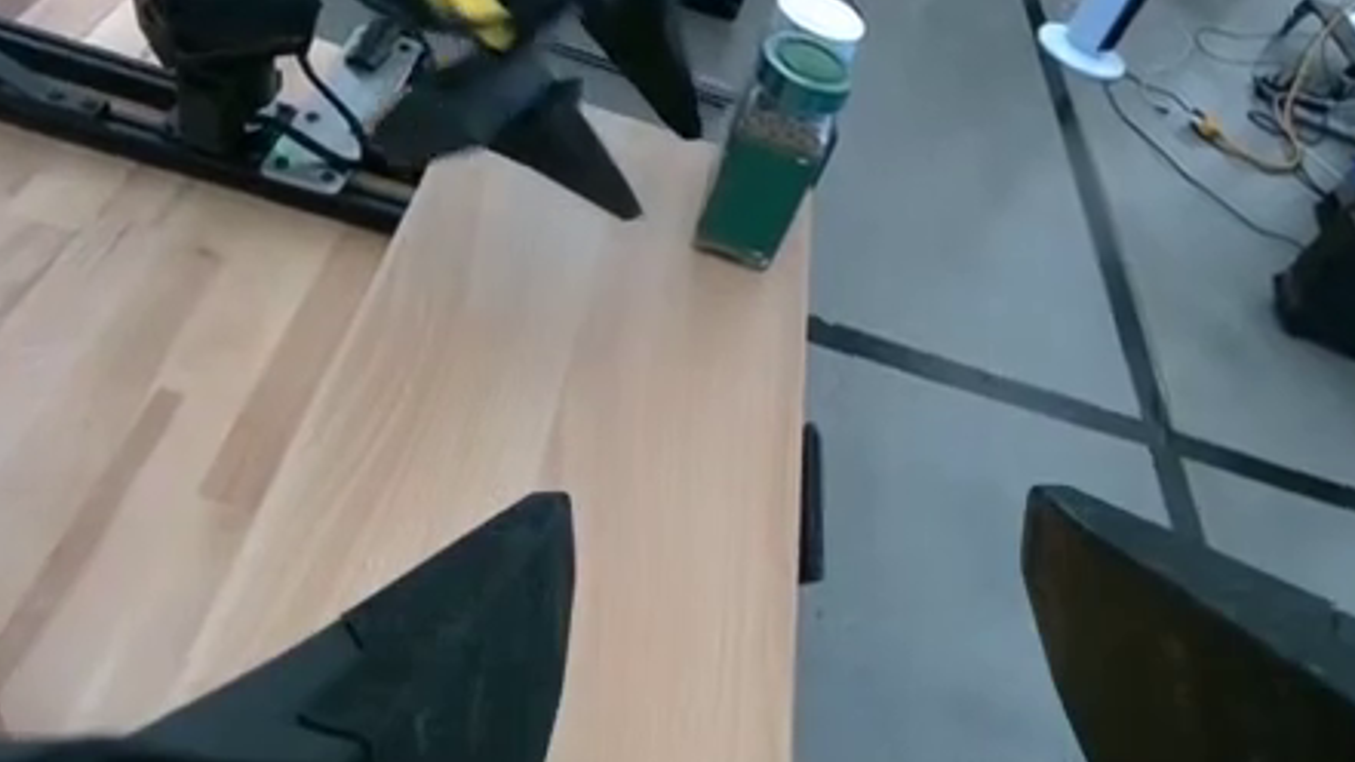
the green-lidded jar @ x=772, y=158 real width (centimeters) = 4.6
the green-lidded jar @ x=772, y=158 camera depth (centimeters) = 46.7
